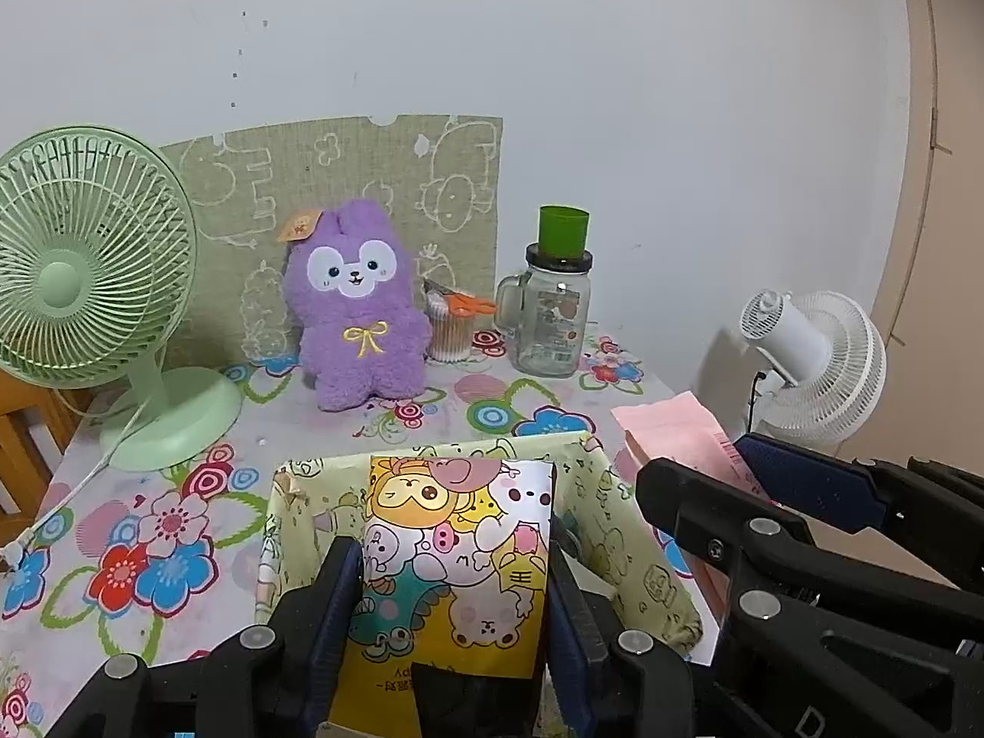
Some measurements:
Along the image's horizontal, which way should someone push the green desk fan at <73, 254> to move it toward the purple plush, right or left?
Right
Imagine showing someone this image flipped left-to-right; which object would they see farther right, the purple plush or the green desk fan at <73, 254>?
The green desk fan
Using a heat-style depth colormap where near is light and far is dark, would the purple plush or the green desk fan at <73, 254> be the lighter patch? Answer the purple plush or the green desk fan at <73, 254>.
The green desk fan
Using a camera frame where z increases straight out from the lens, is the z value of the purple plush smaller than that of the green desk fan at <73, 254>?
No
